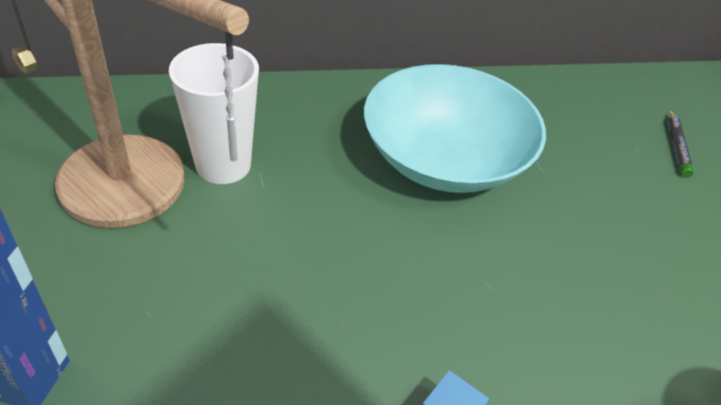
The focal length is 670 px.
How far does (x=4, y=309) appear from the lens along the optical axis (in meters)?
0.36

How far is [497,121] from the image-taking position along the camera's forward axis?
24.96 inches

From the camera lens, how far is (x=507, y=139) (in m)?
0.62

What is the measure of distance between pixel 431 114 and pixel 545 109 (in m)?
0.13

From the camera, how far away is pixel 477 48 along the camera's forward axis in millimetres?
740

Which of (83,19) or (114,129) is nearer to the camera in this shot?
(83,19)

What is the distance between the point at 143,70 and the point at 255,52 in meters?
0.12

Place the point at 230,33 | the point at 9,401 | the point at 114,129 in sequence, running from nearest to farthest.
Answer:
the point at 230,33 < the point at 9,401 < the point at 114,129

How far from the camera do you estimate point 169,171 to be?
561 mm

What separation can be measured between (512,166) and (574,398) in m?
0.21

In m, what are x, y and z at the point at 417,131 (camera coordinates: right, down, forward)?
(0.054, -0.068, 0.637)

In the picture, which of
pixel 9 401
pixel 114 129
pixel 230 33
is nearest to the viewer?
pixel 230 33

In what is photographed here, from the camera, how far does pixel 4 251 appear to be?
1.153ft

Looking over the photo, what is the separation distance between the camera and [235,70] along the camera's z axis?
549 millimetres

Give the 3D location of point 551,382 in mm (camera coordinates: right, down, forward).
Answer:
(134, 127, 469)

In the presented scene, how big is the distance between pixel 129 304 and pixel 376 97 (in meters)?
0.28

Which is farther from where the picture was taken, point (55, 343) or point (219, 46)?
point (219, 46)

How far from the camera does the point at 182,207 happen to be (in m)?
0.55

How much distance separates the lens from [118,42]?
2.190 feet

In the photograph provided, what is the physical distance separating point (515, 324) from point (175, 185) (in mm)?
293

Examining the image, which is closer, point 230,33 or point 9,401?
point 230,33

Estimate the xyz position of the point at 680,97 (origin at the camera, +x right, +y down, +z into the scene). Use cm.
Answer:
(34.4, -11.3, 71.9)

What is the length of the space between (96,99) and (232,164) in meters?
0.12
